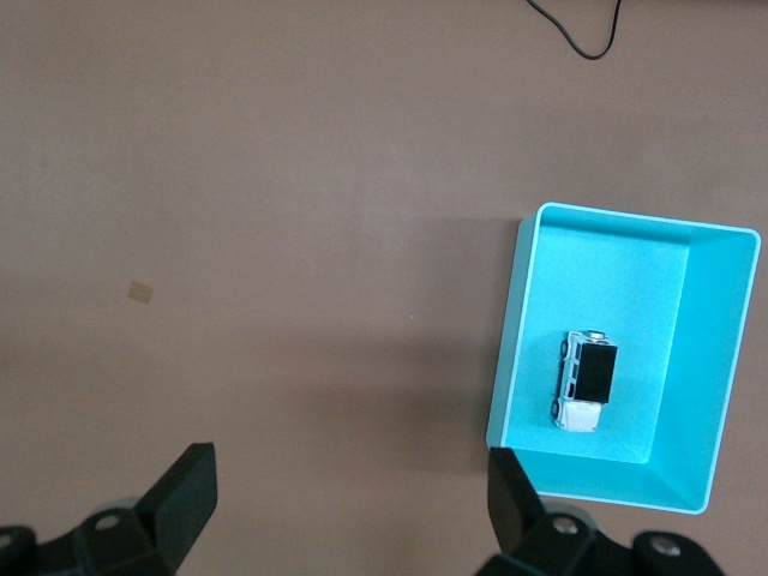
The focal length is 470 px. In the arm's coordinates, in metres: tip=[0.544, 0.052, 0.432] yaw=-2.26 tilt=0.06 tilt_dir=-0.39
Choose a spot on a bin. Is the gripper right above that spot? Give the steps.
Bin: pixel (505, 360)
Spot straight below the gripper: (382, 317)
Offset right in the picture ~ 0.147 m
Offset up in the picture ~ -0.047 m
Picture right, in the arm's axes = (cos(yaw), sin(yaw)) = (cos(-2.26), sin(-2.26)) = (-0.636, -0.772)
Picture up, in the arm's axes = (-sin(yaw), cos(yaw)) = (0.772, -0.636)
Move = offset right * picture right + offset up * picture up = 0.147 * (-0.636, -0.772) + (-0.047) * (0.772, -0.636) = (-0.130, -0.084) m
Target = tip + move = (0.544, 0.052) + (-0.130, -0.084) = (0.414, -0.032) m
Distance to move = sqrt((-0.130)**2 + (-0.084)**2) = 0.155 m
Lined up (within 0.02 m)? 0.155 >= 0.02, so no
